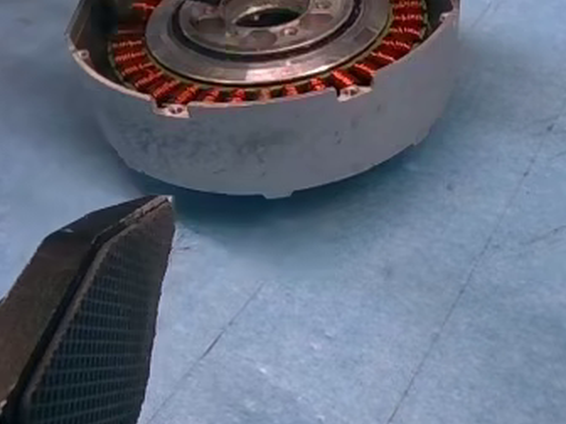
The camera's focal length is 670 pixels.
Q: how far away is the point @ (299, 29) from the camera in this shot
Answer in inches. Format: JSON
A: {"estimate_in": 6.3}
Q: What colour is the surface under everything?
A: Light blue
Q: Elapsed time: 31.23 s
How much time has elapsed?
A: The elapsed time is 31.23 s.
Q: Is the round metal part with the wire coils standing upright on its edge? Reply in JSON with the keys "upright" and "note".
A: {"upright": false, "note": "The round metal part is lying flat, not standing on its edge."}
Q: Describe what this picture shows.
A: A round grey motor part with copper-coloured wire coils inside lies on a scuffed blue surface, with a dark, textured gripper finger at the lower left.
